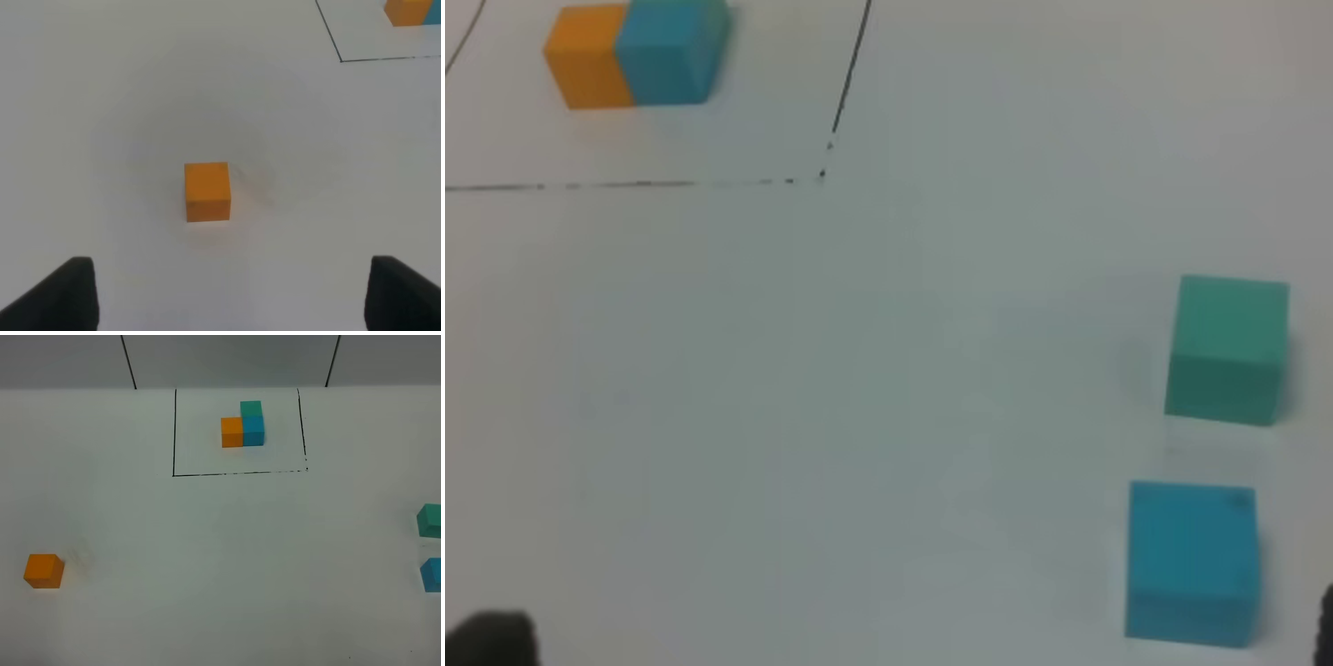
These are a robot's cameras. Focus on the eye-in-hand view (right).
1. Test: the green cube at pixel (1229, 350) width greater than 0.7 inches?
yep
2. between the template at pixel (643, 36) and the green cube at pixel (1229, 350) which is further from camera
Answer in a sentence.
Given the template at pixel (643, 36) and the green cube at pixel (1229, 350), the farther one from the lens is the template.
